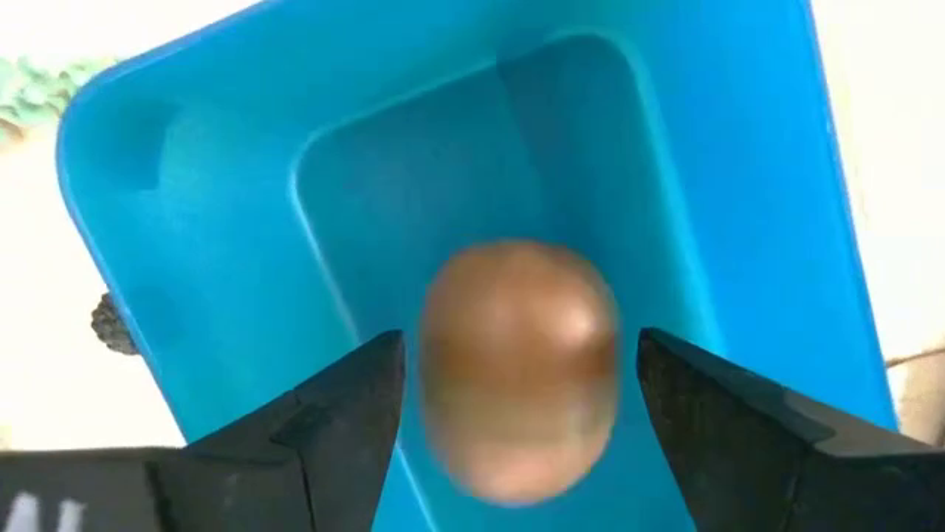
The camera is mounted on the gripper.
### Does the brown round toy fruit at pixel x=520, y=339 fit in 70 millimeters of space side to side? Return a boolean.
True

